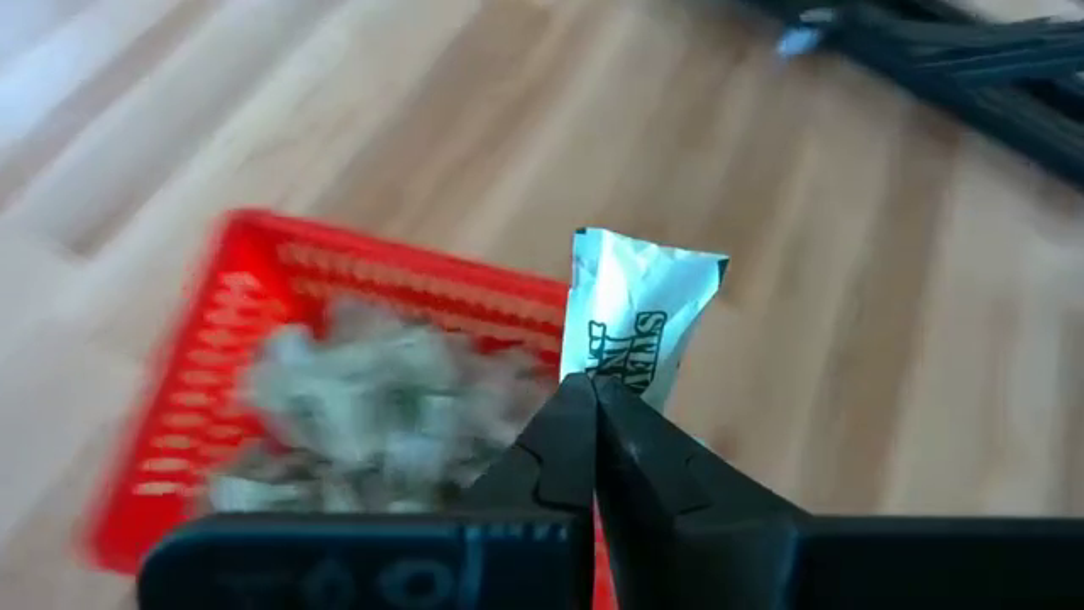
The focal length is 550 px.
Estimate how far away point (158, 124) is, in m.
0.256
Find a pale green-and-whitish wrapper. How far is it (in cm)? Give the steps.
Pixel: (646, 285)
Opposite edges: (568, 306), (691, 332)
Size in pixels = √((691 - 568)² + (332 - 306)²) = 126 px
True size ≈ 2.5 cm
Distance = focal length × true size / size in pixels = 550 × 2.5 / 126 = 10.9 cm
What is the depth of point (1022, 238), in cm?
34.9
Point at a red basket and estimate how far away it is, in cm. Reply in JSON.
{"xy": [288, 261], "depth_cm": 20.1}
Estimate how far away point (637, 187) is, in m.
0.299
